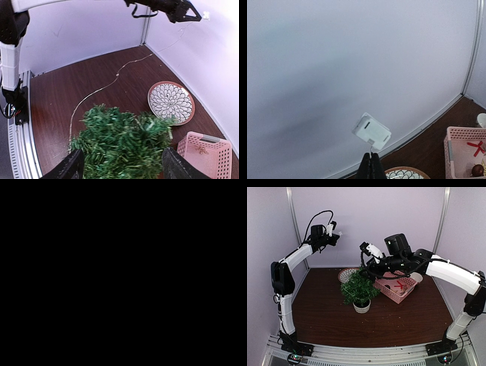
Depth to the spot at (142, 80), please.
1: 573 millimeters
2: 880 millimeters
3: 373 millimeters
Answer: 1
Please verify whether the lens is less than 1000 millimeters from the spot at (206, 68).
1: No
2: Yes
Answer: 2
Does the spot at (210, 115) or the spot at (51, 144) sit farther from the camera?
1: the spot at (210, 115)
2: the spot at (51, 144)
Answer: 1
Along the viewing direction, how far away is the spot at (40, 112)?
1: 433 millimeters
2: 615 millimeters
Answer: 1
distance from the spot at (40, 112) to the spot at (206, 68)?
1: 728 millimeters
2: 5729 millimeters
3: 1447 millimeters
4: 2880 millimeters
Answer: 1
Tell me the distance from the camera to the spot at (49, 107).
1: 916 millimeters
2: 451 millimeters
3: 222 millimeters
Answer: 2
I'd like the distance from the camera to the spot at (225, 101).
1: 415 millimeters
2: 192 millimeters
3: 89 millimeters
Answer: 1
